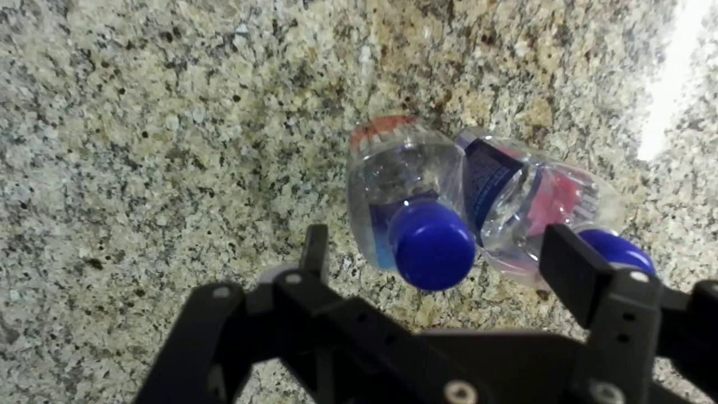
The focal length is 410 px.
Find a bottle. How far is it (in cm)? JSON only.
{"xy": [529, 192], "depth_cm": 20.0}
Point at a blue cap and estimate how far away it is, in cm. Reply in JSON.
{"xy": [432, 243], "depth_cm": 16.3}
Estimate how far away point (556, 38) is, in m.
0.30
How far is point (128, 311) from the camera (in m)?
0.35
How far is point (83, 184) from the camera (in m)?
0.32
